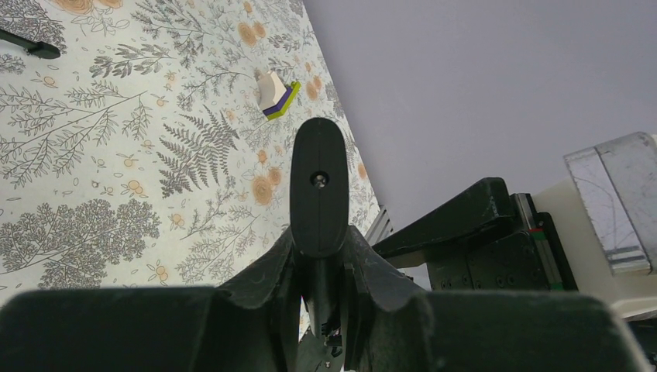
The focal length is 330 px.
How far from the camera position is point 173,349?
30 millimetres

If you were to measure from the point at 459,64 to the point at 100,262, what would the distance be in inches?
27.33

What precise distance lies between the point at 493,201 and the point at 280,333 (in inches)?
5.10

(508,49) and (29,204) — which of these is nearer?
(29,204)

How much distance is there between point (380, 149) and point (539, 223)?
0.691 metres

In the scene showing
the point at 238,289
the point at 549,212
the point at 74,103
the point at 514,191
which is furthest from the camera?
the point at 514,191

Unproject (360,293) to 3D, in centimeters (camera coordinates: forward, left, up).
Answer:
(7.2, -0.7, -2.3)

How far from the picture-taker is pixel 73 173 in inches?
12.04

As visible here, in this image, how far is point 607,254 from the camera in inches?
3.91

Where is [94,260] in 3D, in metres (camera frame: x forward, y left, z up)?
(0.308, 0.220, -0.066)

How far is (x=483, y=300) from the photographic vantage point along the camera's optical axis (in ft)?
0.107

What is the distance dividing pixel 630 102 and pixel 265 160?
65.9 cm

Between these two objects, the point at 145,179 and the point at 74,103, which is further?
the point at 145,179

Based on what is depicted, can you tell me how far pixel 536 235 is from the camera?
0.151 meters

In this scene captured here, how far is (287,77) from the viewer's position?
0.631 metres

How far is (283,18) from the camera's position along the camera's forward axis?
0.655 m

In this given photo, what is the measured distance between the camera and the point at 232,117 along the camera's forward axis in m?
0.490
